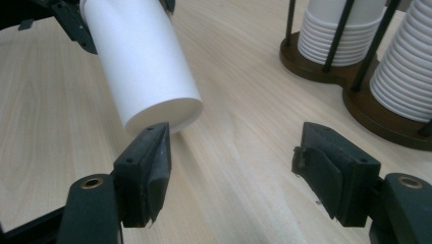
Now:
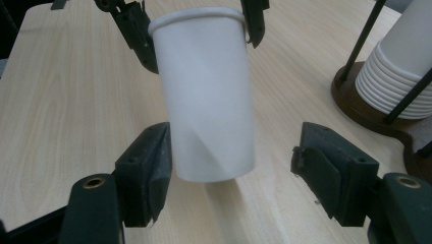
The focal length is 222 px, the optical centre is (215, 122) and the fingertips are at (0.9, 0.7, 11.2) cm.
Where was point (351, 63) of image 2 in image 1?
[289, 29]
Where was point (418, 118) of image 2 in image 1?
[349, 64]
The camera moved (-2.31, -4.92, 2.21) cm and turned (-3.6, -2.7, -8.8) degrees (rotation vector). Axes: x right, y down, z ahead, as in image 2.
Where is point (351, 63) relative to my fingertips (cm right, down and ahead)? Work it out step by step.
In image 1: (289, 29)
Lens distortion: small
Without the rotation = (289, 29) rotated by (3.6, 2.7, 8.8) degrees = (318, 24)
Shift in y = 24 − 63 = -39 px
Pixels from centre = 24 − 122 = -98 px
Depth = (focal length × move down − pixels from centre × move ahead) ÷ shift = (222 × (-4.92) − (-98) × 2.21) ÷ (-39) = (-1092.24 − (-216.58)) ÷ (-39) = -875.66 ÷ (-39) = 22.5 cm
Right of the camera = (x − centre x) × depth ÷ focal length = (351 − 215) × 22.5 ÷ 222 = 13.8 cm
Down from the camera = (y − centre y) × depth ÷ focal length = (63 − 122) × 22.5 ÷ 222 = -6.0 cm
Offset = (right, down, depth) − fingertips = (13.8, -6.0, 22.5) − (0.9, 0.7, 11.2) = (12.9, -6.7, 11.3) cm
Would closing now pinch that exact spot? no
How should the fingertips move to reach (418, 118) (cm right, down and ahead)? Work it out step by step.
In image 1: (349, 64)
Lens distortion: small
Without the rotation = (349, 64) rotated by (3.6, 2.7, 8.8) degrees = (375, 70)
Shift in y = 70 − 118 = -48 px
Pixels from centre = 70 − 122 = -52 px
Depth = (focal length × move down − pixels from centre × move ahead) ÷ shift = (222 × (-4.92) − (-52) × 2.21) ÷ (-48) = (-1092.24 − (-114.92)) ÷ (-48) = -977.32 ÷ (-48) = 20.4 cm
Right of the camera ≈ 18.8 cm
Down from the camera ≈ -0.3 cm
Offset = (right, down, depth) − fingertips = (18.8, -0.3, 20.4) − (0.9, 0.7, 11.2) = (17.9, -1.0, 9.2) cm
Would closing now pinch that exact spot? no
